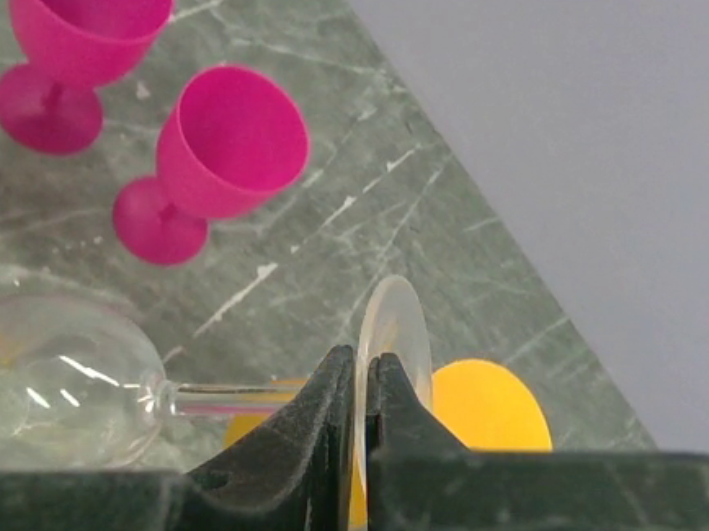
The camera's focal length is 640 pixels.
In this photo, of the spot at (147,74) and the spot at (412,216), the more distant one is the spot at (412,216).
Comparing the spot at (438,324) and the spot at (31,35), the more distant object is the spot at (438,324).
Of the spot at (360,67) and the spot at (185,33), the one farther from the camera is the spot at (360,67).
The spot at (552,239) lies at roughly 71.2 cm from the camera.
